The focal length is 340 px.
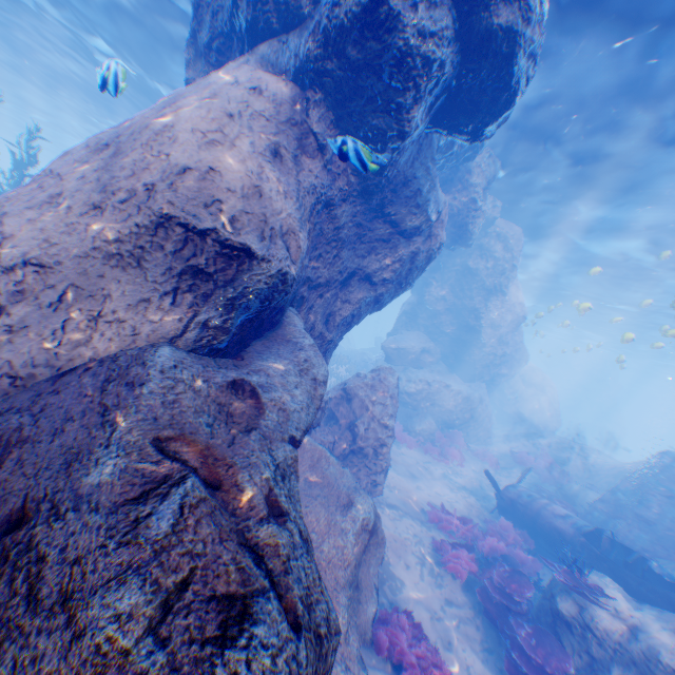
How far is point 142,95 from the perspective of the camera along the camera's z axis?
18.4m

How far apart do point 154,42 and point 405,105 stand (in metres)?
14.3

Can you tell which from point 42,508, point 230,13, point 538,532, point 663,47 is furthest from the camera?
point 538,532

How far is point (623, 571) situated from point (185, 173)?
13.5 meters

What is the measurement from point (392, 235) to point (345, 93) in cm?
330

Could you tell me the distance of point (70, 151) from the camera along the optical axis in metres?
5.02

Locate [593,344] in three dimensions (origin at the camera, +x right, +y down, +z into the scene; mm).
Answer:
(34457, 924, 45469)

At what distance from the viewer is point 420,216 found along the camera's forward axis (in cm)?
834

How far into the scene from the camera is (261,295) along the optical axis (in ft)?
14.9

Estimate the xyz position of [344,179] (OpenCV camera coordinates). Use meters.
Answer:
(0.14, -3.14, 6.72)

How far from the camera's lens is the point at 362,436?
10.0 m

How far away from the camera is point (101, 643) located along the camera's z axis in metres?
1.57

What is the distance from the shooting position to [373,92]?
5.59 metres

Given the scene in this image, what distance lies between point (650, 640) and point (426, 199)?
1006cm

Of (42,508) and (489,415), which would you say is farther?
(489,415)

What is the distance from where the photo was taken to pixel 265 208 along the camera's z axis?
15.5 ft

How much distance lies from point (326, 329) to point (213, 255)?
13.7 ft

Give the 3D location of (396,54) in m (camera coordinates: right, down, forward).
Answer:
(0.87, -4.20, 5.00)

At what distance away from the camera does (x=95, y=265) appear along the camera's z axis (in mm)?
3930

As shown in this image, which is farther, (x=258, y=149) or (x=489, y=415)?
(x=489, y=415)

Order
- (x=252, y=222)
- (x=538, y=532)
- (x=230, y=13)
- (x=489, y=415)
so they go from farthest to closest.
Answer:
(x=489, y=415), (x=538, y=532), (x=230, y=13), (x=252, y=222)

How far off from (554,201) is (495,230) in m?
3.11

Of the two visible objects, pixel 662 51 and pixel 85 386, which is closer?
pixel 85 386
